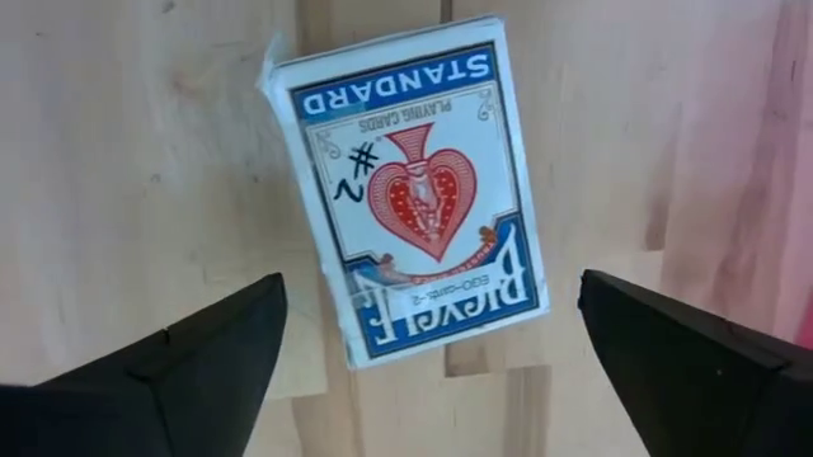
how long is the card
3.8 inches
